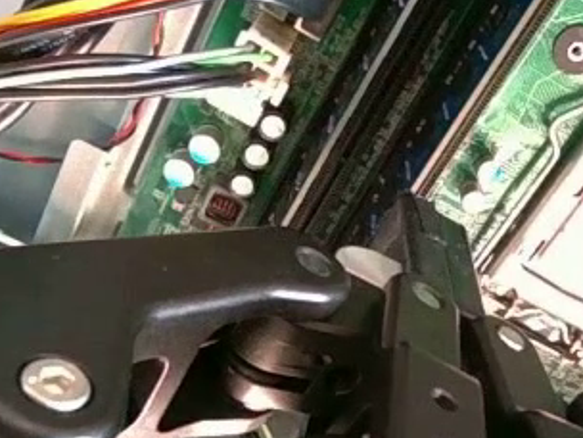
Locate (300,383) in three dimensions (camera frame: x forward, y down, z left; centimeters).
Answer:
(11.6, 2.5, -0.1)

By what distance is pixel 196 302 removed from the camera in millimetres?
97

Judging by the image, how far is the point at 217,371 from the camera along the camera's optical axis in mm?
115

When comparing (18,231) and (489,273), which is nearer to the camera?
(489,273)

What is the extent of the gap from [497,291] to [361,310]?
101 mm

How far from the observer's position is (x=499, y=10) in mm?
169

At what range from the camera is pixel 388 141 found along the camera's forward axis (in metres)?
0.190

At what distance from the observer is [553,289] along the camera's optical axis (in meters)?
0.208

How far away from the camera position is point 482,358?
118 millimetres

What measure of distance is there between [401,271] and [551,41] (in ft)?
0.273

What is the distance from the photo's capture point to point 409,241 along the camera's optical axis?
145 millimetres

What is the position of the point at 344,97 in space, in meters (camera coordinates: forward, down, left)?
(0.180, -0.028, -0.013)

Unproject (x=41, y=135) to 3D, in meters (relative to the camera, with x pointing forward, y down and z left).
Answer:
(0.222, -0.023, 0.069)

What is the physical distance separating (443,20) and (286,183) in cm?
5.6

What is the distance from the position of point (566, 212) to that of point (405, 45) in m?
0.064

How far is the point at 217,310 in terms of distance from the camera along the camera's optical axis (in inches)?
3.96

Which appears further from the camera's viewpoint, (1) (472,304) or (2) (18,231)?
(2) (18,231)

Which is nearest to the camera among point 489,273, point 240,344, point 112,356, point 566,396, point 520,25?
point 112,356

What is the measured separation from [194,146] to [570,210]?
0.099 meters

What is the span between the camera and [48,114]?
220 millimetres

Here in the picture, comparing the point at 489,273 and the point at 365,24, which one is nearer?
the point at 365,24

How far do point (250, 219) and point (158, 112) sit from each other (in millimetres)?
37

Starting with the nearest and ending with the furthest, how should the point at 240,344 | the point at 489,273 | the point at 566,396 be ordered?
the point at 240,344 < the point at 489,273 < the point at 566,396
